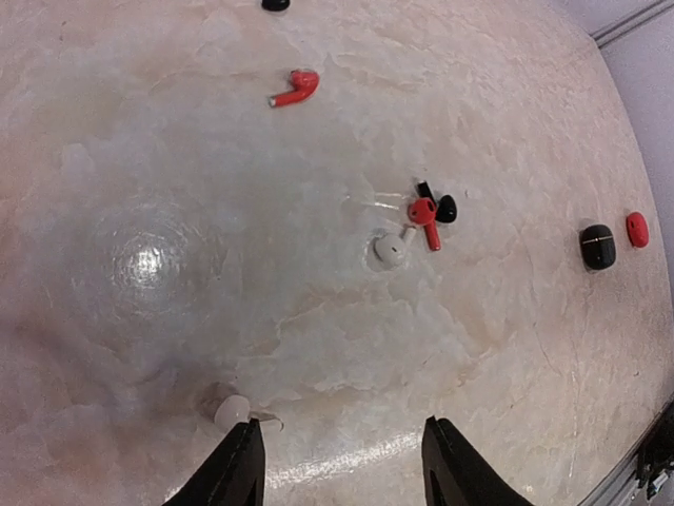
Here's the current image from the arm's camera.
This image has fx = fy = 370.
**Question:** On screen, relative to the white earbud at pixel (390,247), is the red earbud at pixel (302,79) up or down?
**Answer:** up

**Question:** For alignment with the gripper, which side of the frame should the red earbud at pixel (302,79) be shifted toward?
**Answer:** right

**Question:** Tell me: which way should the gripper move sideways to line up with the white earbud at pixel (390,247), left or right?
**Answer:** right

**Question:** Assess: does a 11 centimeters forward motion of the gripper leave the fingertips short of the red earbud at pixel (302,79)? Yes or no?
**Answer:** yes

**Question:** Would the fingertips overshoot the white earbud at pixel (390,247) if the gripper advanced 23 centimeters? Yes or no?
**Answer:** yes

